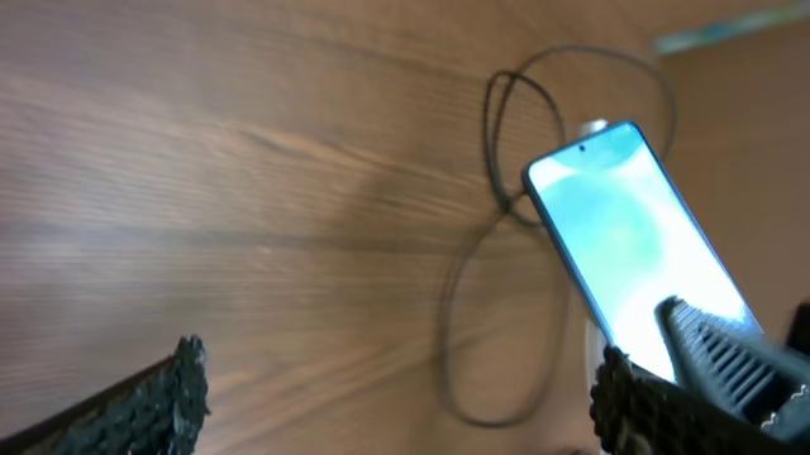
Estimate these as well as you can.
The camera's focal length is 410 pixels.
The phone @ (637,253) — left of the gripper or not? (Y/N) N
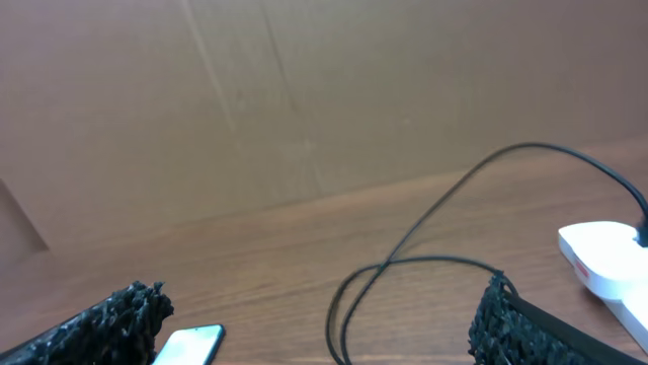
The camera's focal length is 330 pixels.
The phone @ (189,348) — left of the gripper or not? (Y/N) Y
